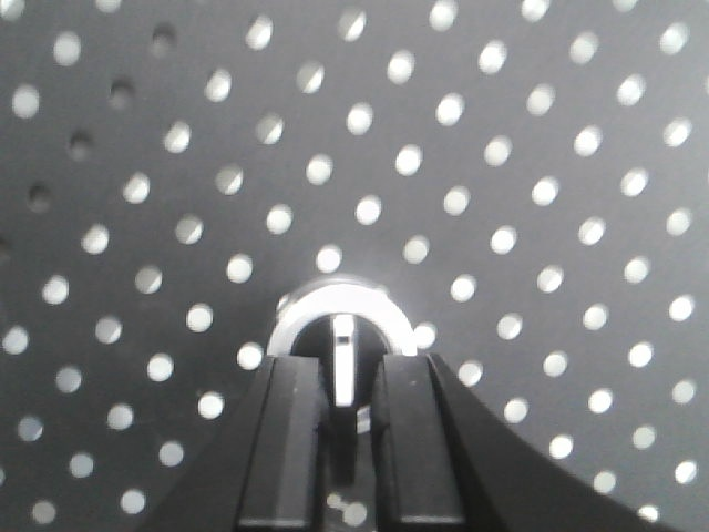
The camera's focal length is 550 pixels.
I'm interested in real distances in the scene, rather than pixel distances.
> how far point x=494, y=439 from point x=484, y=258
approximately 2 in
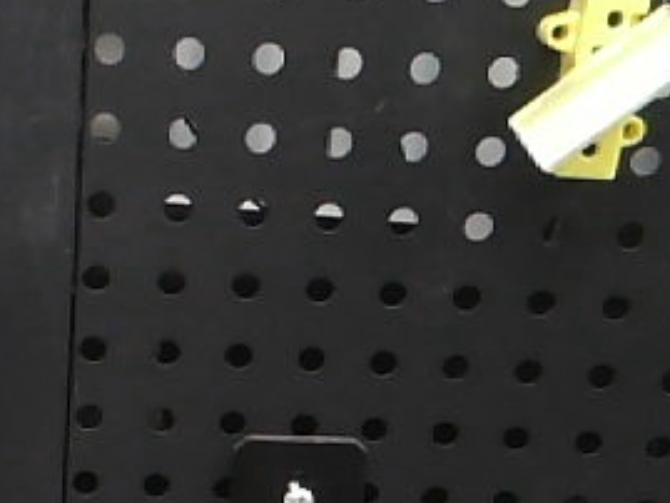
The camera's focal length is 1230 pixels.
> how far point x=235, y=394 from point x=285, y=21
approximately 3 in
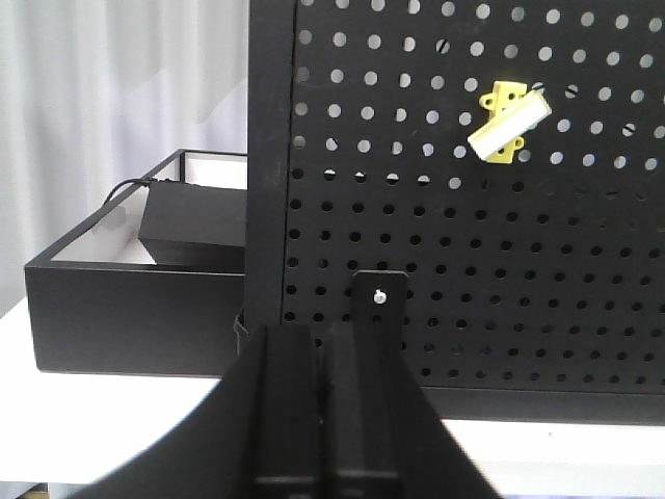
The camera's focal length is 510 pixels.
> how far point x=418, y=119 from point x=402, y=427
approximately 8 in
